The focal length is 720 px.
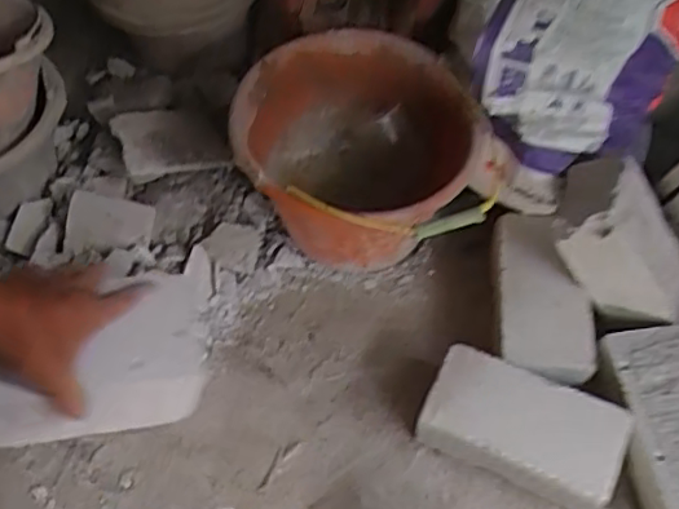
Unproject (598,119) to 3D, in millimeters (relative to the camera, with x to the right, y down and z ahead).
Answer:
(285, -149, 797)

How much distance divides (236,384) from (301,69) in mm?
424

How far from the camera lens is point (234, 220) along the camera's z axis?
951 millimetres

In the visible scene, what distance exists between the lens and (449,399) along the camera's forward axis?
2.471 ft

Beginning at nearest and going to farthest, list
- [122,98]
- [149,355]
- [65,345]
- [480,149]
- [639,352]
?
1. [65,345]
2. [149,355]
3. [639,352]
4. [480,149]
5. [122,98]

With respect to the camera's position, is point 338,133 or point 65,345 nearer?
point 65,345

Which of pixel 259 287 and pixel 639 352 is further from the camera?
pixel 259 287

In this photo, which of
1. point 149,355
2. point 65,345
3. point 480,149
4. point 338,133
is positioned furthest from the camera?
point 338,133

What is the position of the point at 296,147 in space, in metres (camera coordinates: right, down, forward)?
(-0.055, -0.137, 0.929)

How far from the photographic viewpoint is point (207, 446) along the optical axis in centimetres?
83.2

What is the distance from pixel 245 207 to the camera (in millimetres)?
964

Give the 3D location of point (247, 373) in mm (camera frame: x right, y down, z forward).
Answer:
(-110, 143, 865)

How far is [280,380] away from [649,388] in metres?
0.407

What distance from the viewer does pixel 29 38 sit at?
0.798m

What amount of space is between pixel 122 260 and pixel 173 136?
184 mm

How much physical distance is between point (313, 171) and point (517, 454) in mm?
440

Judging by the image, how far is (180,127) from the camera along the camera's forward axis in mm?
978

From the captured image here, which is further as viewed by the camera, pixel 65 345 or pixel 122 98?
pixel 122 98

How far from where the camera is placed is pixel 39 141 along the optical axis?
880 millimetres

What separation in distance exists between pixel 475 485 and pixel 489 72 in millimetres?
443

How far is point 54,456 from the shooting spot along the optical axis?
81.8 cm

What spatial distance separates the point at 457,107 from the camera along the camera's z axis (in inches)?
33.43

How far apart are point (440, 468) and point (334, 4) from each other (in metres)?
0.599
